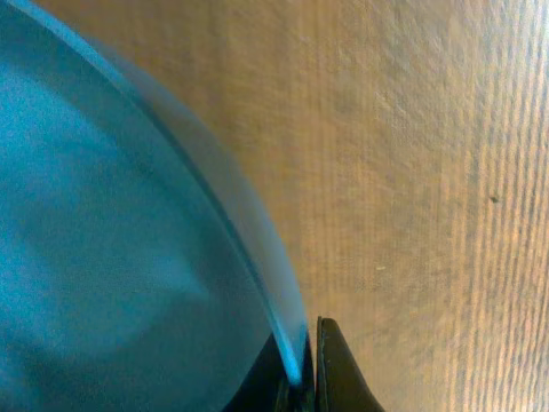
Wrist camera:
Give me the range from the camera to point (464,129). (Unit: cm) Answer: 10.8 centimeters
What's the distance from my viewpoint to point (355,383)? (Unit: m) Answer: 0.063 meters
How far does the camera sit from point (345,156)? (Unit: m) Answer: 0.119 meters
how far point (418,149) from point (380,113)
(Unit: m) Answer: 0.016 meters
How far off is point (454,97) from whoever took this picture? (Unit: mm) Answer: 107 millimeters
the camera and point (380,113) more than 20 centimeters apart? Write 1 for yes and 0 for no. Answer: 0
